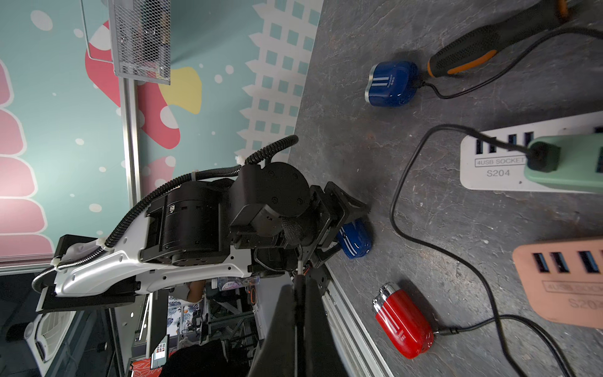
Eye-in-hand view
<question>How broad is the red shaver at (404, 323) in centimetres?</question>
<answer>About 5 centimetres.</answer>
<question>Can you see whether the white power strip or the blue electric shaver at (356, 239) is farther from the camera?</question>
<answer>My answer is the blue electric shaver.</answer>
